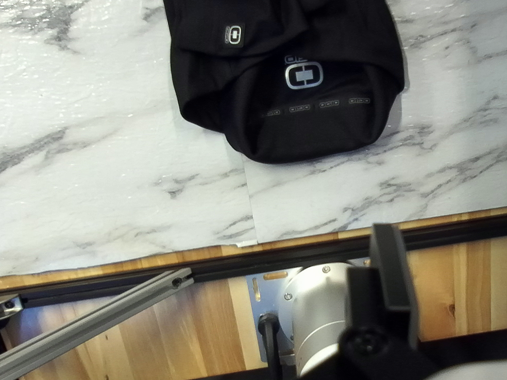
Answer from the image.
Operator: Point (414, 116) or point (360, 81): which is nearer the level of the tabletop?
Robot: Point (414, 116).
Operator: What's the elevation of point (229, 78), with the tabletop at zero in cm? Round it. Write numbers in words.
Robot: Three centimetres.
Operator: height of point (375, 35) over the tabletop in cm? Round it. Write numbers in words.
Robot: Three centimetres.
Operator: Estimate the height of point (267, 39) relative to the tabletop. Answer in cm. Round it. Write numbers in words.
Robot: Four centimetres.
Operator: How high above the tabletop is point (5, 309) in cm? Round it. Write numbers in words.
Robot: Three centimetres.
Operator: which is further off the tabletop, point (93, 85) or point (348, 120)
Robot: Point (348, 120).
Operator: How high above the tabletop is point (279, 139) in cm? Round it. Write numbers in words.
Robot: Two centimetres.
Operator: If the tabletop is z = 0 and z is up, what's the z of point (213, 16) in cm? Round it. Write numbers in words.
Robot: Three centimetres.
